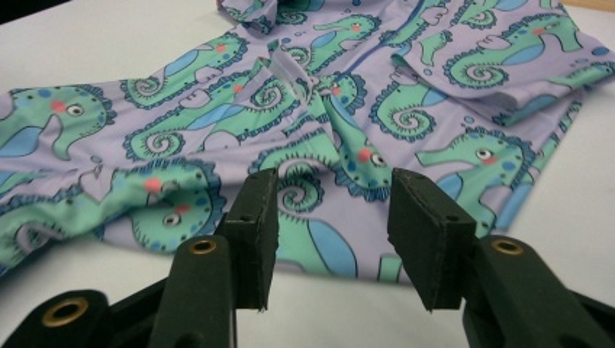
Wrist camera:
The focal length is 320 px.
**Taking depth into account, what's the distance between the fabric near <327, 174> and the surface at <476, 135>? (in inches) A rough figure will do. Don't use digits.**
four inches

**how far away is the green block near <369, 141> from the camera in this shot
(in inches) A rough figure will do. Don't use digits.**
not in the image

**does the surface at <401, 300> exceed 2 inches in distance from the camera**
yes

